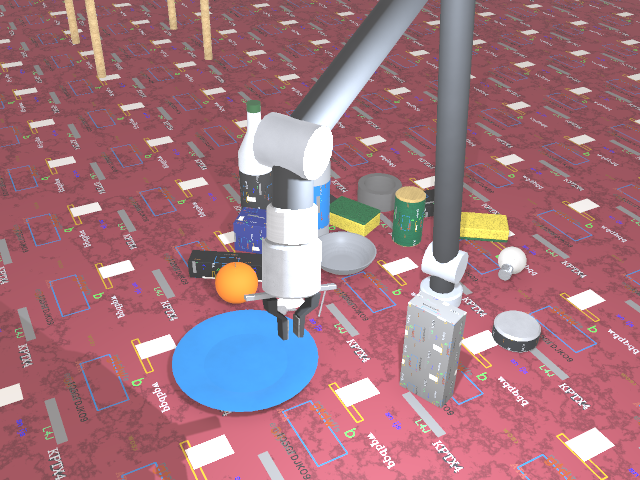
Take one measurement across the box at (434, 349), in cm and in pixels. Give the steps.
Actual size ≈ 9.1 cm
Opposite edges: (404, 345), (459, 354)
Size in pixels = √((459 - 404)² + (354 - 345)²) = 56 px
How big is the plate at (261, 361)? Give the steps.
Actual size ≈ 25.4 cm
Opposite edges: (172, 361), (317, 361)
Size in pixels = 317 - 172 = 145 px
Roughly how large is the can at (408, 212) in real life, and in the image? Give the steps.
Actual size ≈ 13.2 cm
Opposite edges: (406, 246), (411, 186)
Size in pixels = √((411 - 406)² + (246 - 186)²) = 60 px
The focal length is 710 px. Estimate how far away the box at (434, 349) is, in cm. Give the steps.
Depth = focal length · actual size / size in pixels = 710 · 9.1 / 56 = 115.4 cm
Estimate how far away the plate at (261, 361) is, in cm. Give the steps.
Depth = focal length · actual size / size in pixels = 710 · 25.4 / 145 = 124.4 cm
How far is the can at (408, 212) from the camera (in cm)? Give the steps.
Depth = focal length · actual size / size in pixels = 710 · 13.2 / 60 = 156.2 cm
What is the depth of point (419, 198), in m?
1.51
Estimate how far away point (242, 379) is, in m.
1.22
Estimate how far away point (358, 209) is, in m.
1.62
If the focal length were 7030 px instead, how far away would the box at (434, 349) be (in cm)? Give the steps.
Depth = focal length · actual size / size in pixels = 7030 · 9.1 / 56 = 1142.4 cm
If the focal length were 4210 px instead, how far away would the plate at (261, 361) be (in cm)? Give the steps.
Depth = focal length · actual size / size in pixels = 4210 · 25.4 / 145 = 737.5 cm
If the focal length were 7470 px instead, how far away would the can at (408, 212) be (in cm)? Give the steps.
Depth = focal length · actual size / size in pixels = 7470 · 13.2 / 60 = 1643.4 cm
